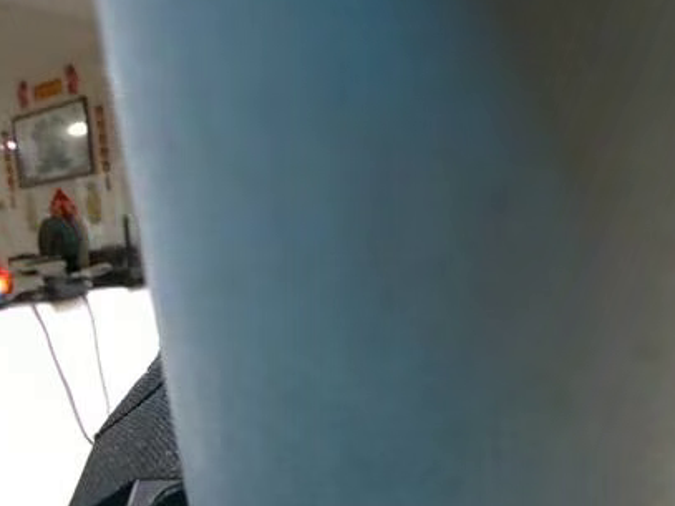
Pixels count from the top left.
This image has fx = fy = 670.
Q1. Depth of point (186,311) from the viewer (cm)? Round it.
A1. 5 cm

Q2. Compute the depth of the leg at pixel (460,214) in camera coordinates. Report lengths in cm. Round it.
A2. 4 cm

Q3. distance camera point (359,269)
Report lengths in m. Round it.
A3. 0.05 m

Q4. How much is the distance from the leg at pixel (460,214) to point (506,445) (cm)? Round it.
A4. 2 cm

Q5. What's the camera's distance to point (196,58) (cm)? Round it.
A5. 4 cm

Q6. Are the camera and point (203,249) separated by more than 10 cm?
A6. no

